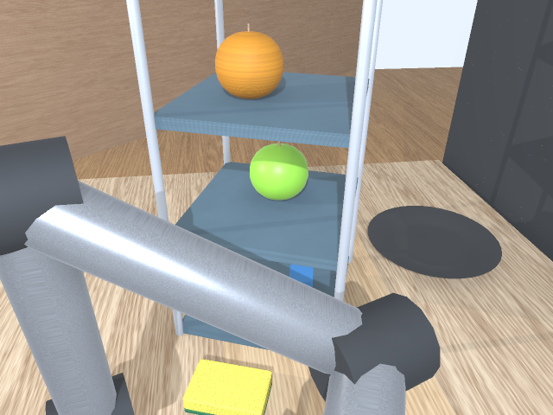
[request] What distance is the plate at (435, 242) from the camera at in m?
[reply] Measured from the camera, the plate at (435, 242) is 0.842 meters away.
[request] Find the real distance, not the image one, between point (181, 170) and point (394, 248). In m, please.
[reply] The Euclidean distance from point (181, 170) to point (394, 248) measures 2.072 meters.
[request] Does the sponge at (227, 390) fall at a range of less than 0.3 meters from the camera?
[reply] nope
